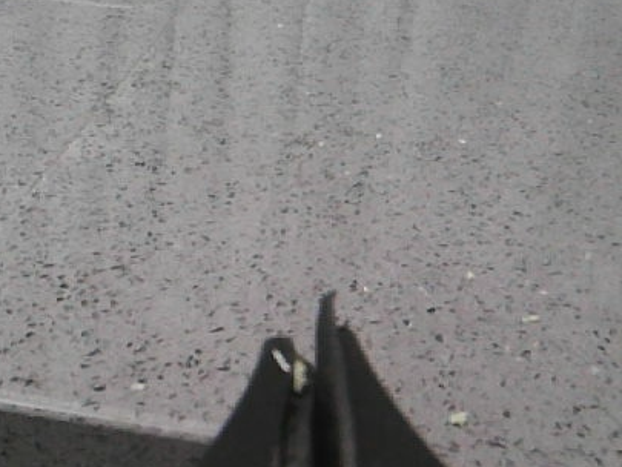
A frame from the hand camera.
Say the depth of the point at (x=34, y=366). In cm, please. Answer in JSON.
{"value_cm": 19.1}
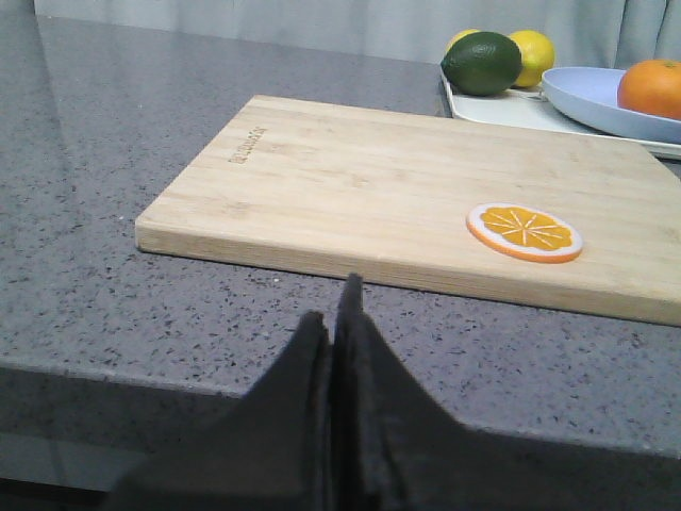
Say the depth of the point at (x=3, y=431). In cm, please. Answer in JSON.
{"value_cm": 20.3}
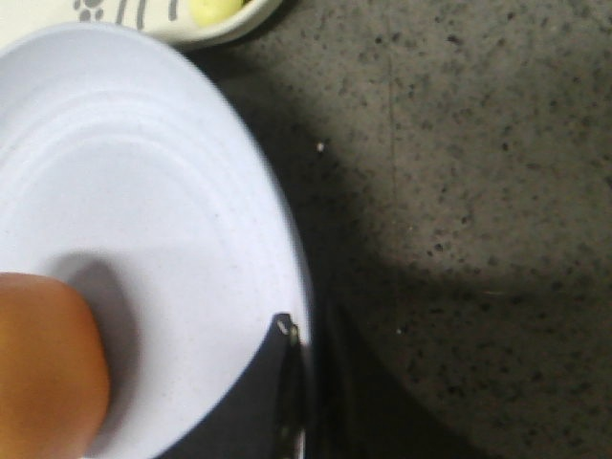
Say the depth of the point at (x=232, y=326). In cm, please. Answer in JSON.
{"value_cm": 14.3}
